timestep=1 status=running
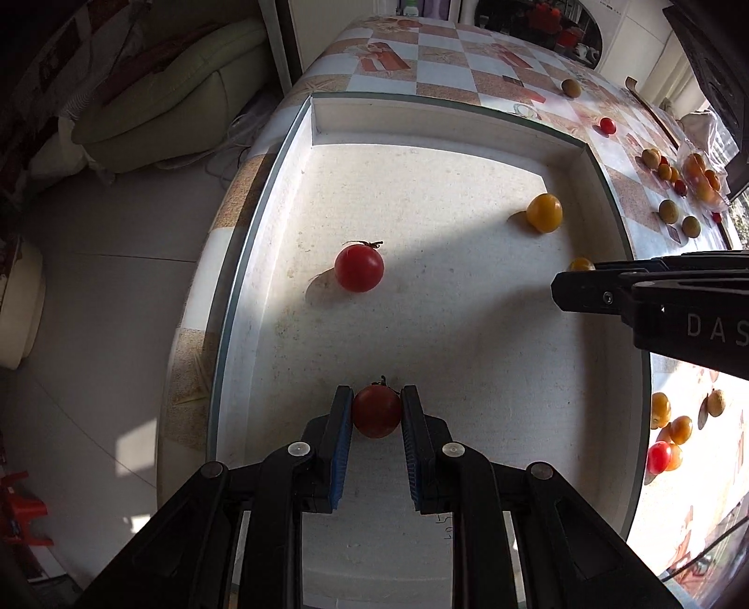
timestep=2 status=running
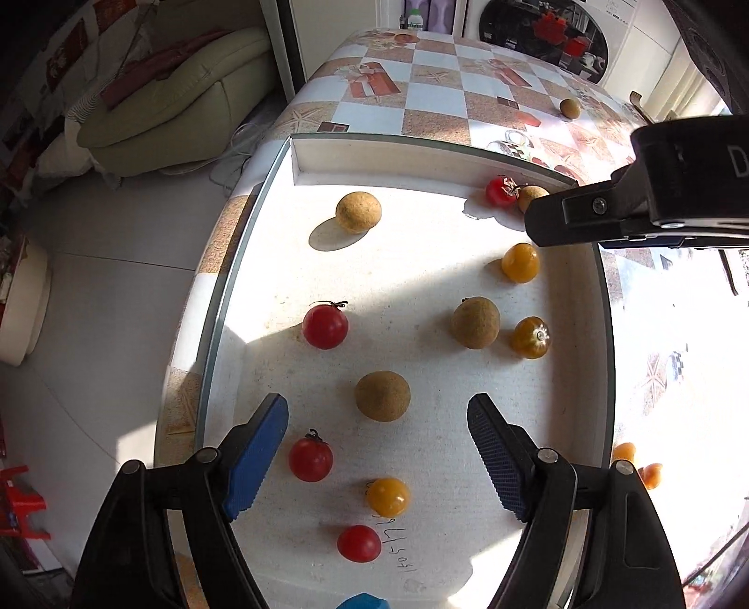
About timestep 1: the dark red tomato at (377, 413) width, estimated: 2.3cm.
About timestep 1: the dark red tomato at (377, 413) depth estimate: 11.1cm.
